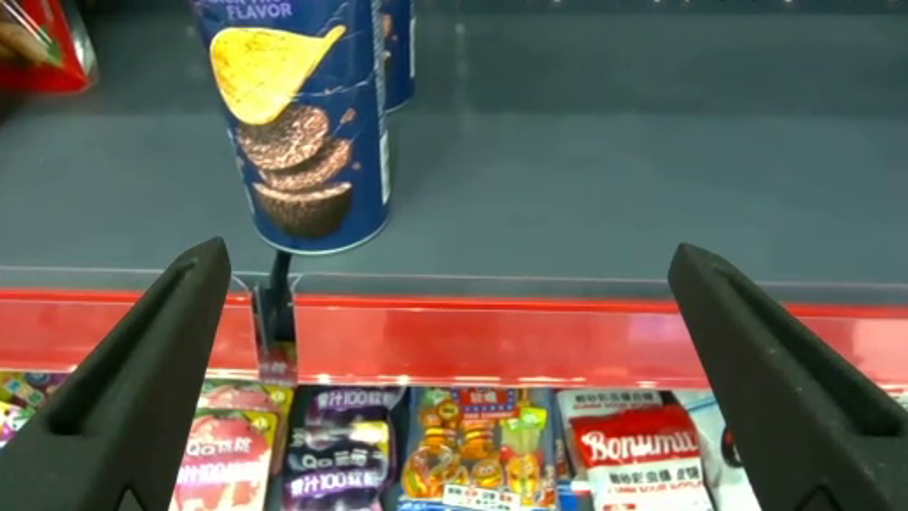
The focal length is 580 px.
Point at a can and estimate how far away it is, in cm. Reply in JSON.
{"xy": [284, 13], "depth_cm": 18.8}
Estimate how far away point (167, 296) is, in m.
0.105
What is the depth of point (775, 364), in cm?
8.7
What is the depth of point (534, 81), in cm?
37.1
